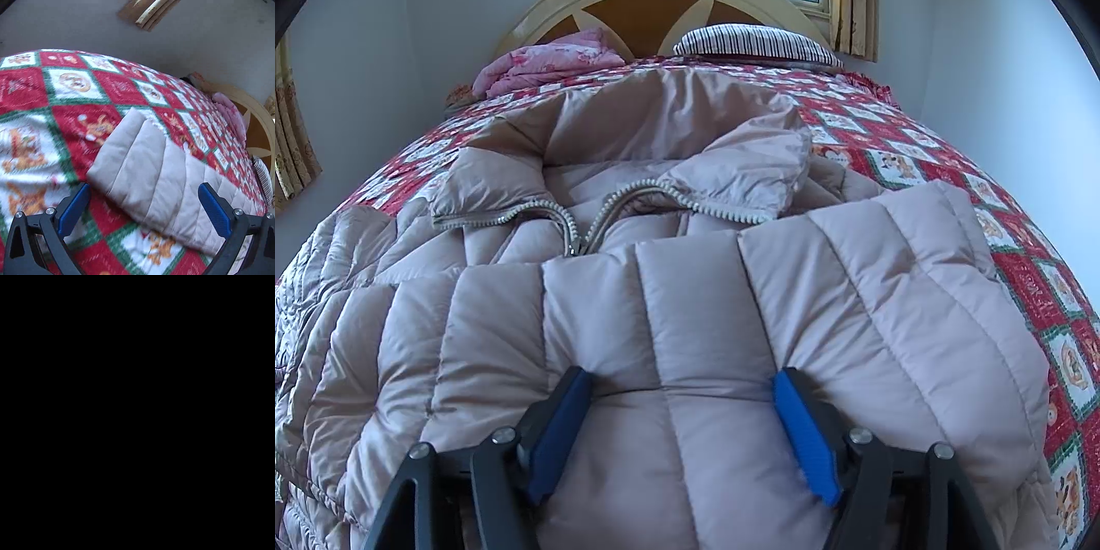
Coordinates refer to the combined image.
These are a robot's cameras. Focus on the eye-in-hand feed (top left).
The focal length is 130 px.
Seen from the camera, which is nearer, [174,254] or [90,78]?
[174,254]

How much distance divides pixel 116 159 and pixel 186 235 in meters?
0.123

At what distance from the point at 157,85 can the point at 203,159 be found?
0.248 metres

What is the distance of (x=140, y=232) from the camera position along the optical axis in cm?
11.0

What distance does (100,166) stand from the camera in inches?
4.41

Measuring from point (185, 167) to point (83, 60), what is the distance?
28.5cm

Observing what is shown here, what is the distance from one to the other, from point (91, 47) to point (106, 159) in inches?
44.57

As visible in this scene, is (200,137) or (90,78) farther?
(200,137)

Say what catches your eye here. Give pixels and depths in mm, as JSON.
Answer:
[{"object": "jacket", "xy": [151, 169], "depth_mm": 139}]

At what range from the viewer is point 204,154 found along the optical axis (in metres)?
0.289

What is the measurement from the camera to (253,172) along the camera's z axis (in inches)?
34.42

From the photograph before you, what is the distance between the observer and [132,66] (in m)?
0.358

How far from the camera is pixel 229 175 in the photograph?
12.75 inches

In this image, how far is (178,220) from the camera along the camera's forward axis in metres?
0.122

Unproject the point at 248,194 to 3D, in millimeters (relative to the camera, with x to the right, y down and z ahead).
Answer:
(531, 264, 410)

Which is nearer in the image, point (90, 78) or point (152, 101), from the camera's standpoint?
point (90, 78)

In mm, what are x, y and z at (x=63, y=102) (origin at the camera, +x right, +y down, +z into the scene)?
(-97, -48, 149)

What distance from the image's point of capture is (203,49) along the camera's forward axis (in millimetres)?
1307
